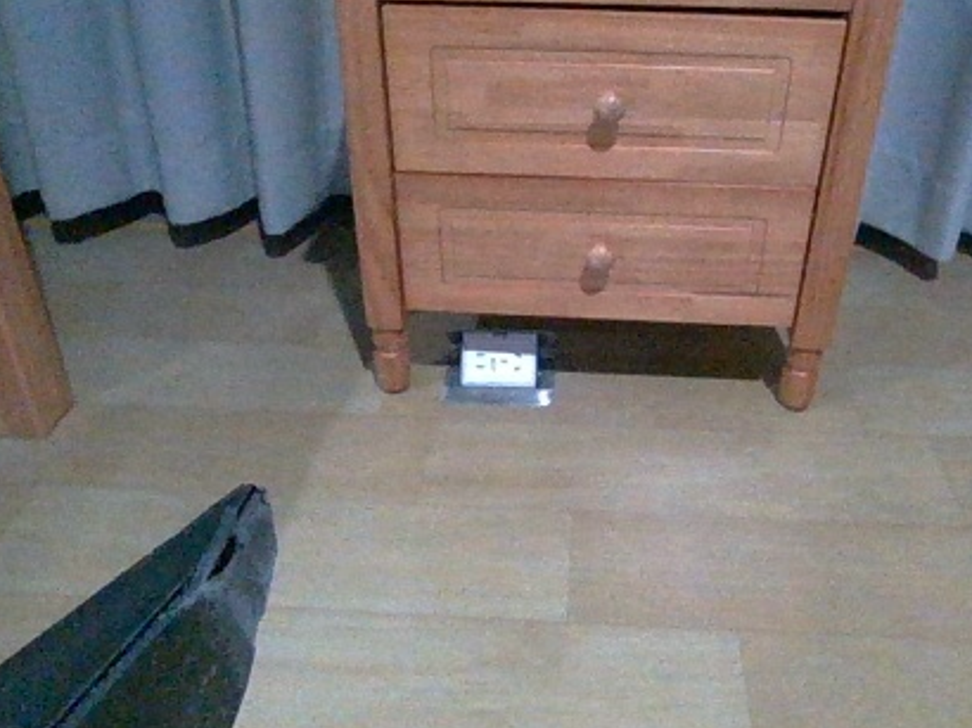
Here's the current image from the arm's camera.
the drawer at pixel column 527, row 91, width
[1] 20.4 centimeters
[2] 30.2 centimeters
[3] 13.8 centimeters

[3]

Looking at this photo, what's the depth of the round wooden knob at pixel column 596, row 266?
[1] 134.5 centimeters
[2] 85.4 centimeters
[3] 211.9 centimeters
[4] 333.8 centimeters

[2]

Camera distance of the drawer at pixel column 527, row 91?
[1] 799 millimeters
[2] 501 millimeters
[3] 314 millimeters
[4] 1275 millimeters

[1]

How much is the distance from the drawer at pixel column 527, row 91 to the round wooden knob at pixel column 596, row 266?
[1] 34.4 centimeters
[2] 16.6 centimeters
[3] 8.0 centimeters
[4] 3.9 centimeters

[2]

